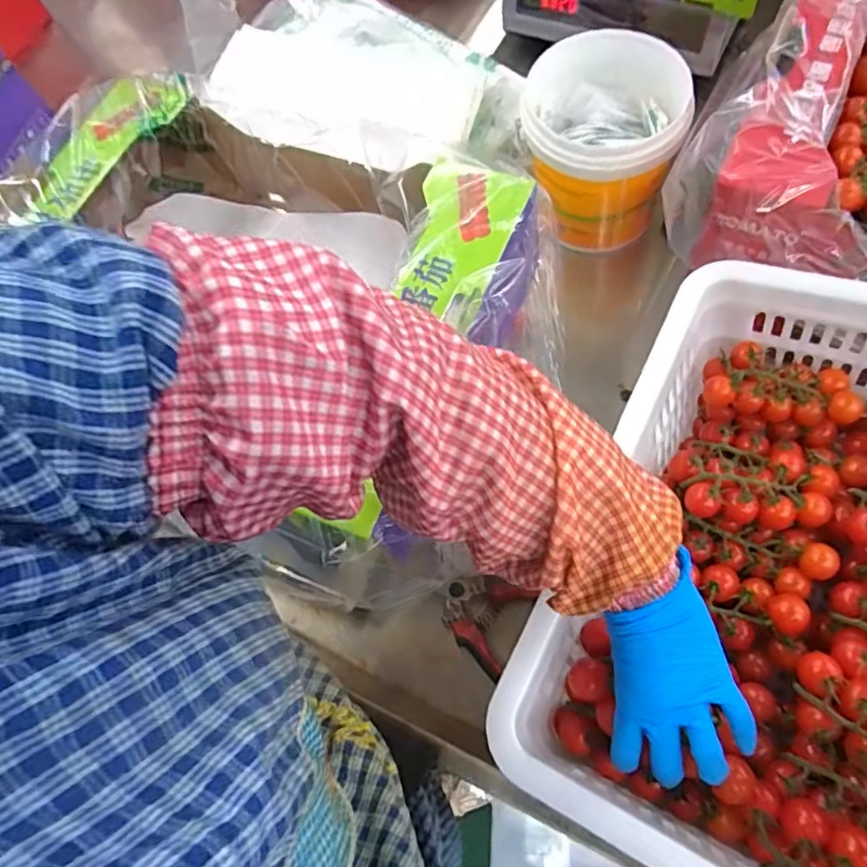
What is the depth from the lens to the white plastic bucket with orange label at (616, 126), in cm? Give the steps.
Edge pixels: (606, 28), (606, 253)
Physical span parallel to the image plane: about 24.4 cm
Apparent span = 253 - 28 = 225 px
Focal length: about 590 px
Distance from the camera = focal length * physical span / apparent span = 590 * 24.4 / 225 = 64.0 cm
